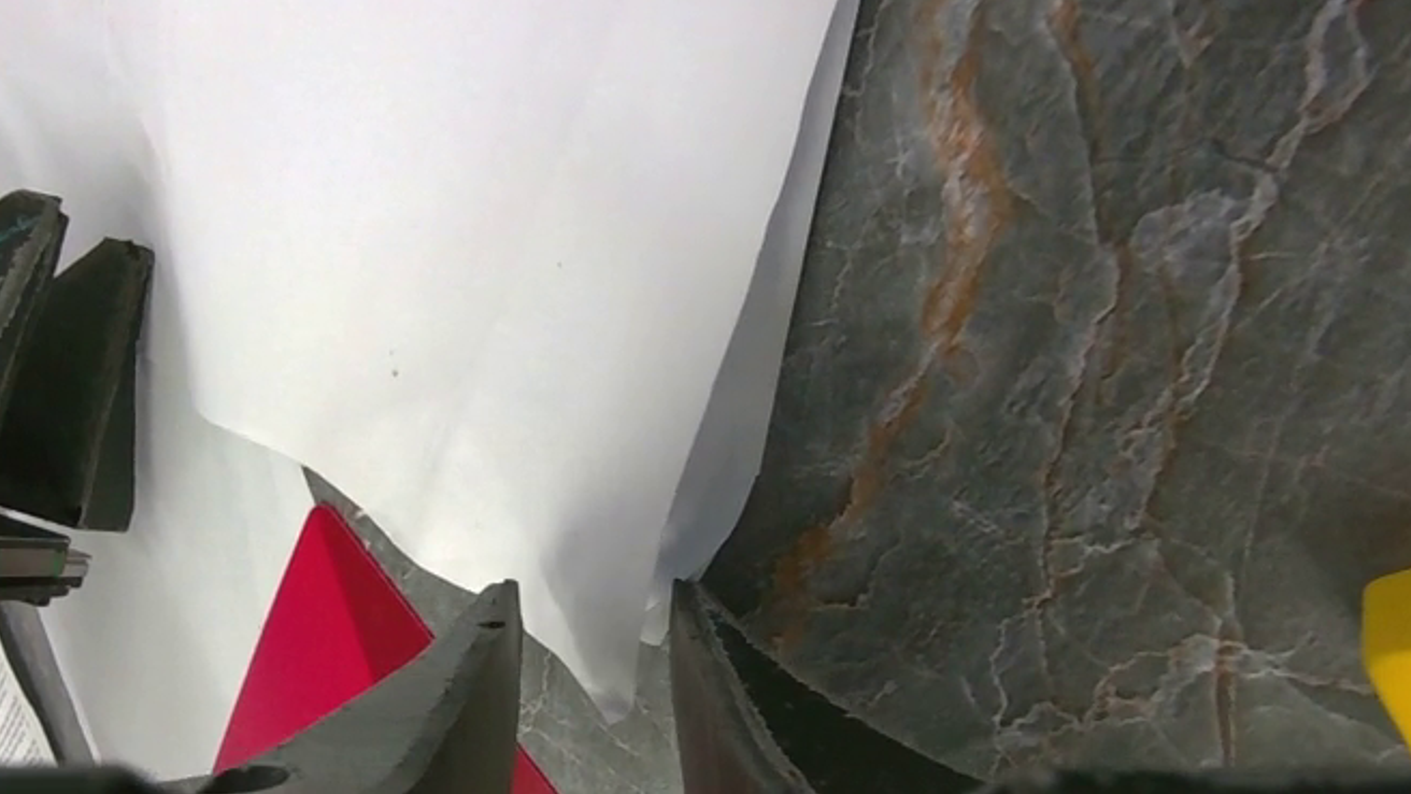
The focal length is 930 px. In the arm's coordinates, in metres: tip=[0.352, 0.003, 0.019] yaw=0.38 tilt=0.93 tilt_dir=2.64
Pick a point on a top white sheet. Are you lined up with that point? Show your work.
Top white sheet: at (452, 168)
Going straight down, the gripper lands at: (639, 586)
Offset right in the image ≈ -0.042 m
Offset up in the image ≈ 0.071 m
Image right, in the arm's axes = (cos(yaw), sin(yaw)) = (cos(0.38), sin(0.38)) = (0.929, 0.371)
Image up, in the arm's axes = (-sin(yaw), cos(yaw)) = (-0.371, 0.929)
Move = offset right × image right + offset up × image up = -0.042 × (0.929, 0.371) + 0.071 × (-0.371, 0.929) = (-0.065, 0.050) m
New position = tip + move = (0.352, 0.003) + (-0.065, 0.050) = (0.287, 0.053) m
Distance to move = √((-0.065)² + 0.050²) = 0.082 m
Lined up (within 0.02 m)? 0.082 ≥ 0.02, so no
